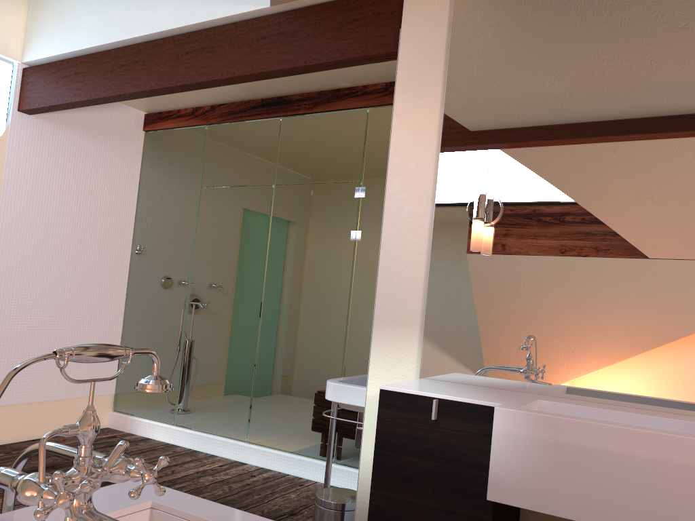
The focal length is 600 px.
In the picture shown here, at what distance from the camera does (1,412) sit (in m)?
3.98

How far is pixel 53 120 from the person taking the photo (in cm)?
417

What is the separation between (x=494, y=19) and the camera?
92.6 inches

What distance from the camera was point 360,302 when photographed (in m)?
3.70

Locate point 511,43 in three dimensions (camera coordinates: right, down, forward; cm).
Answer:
(63, -93, 230)

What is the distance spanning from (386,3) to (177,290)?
8.74 feet

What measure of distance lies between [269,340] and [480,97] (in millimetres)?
2278

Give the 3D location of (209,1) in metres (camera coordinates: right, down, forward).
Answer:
(-0.73, -1.49, 3.17)

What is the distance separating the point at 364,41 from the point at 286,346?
203 cm

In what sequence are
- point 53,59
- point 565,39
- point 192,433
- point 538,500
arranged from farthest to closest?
point 192,433
point 53,59
point 565,39
point 538,500

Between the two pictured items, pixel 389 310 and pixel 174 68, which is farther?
pixel 174 68

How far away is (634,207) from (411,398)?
0.98 metres

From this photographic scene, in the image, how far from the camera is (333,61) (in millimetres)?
2744

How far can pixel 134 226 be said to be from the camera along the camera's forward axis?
4.79 meters

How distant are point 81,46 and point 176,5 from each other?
78 centimetres

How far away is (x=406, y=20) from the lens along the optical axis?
256 cm

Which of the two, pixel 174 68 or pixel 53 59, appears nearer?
pixel 174 68

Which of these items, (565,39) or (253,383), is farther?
(253,383)

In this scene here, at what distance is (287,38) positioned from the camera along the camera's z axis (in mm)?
2892

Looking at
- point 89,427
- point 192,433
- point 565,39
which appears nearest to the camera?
point 89,427

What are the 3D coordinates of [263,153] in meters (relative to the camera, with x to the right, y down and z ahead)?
(-0.59, -0.92, 4.21)

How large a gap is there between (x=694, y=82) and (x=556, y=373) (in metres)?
1.06

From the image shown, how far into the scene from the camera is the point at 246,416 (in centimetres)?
409
